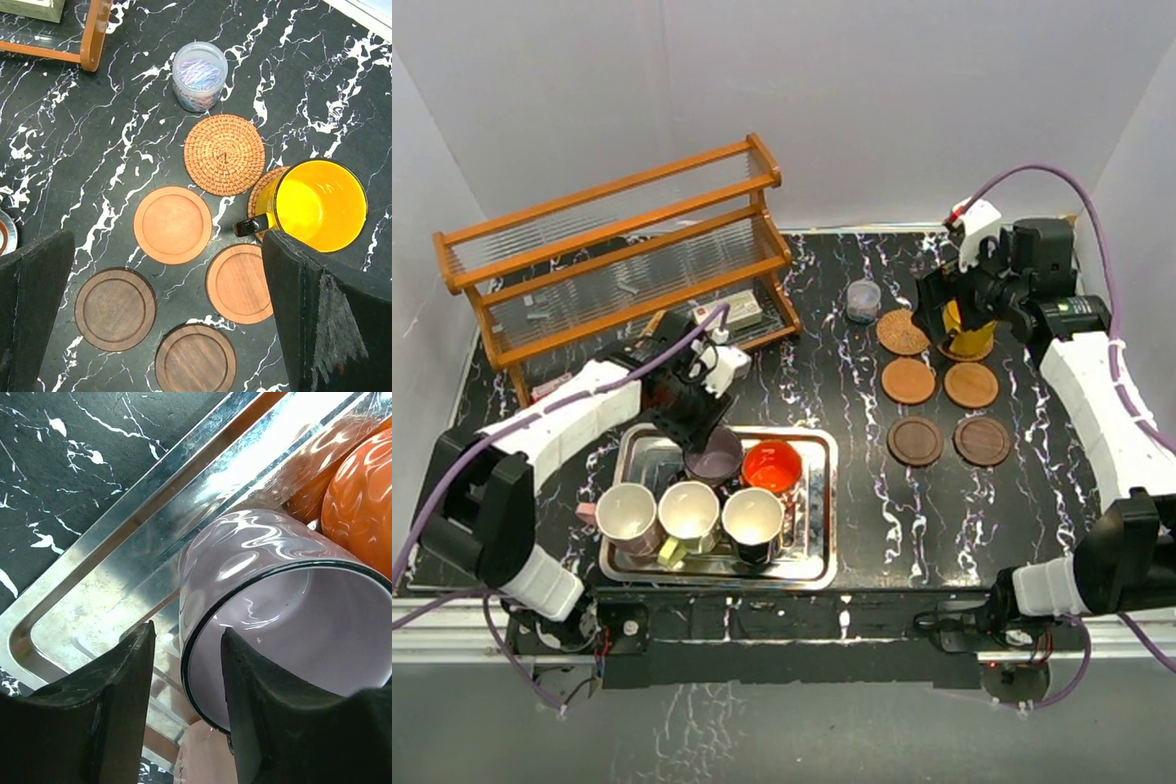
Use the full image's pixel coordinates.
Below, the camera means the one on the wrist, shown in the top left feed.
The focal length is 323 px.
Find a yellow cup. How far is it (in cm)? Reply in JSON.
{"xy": [319, 204], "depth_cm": 36.7}
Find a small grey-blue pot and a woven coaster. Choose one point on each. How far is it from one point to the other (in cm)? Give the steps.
Small grey-blue pot: pixel (199, 75), depth ≈ 34.5 cm
Woven coaster: pixel (225, 155), depth ≈ 38.1 cm
Difference in the image plane ≈ 8.8 cm
Depth difference = 38.1 − 34.5 = 3.6 cm
Straight-line distance = √(difference in the image plane² + depth difference²) = √(8.8² + 3.6²) = 9.5 cm
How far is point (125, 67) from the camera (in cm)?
39.5
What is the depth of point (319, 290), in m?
0.09
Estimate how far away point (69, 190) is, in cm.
37.4
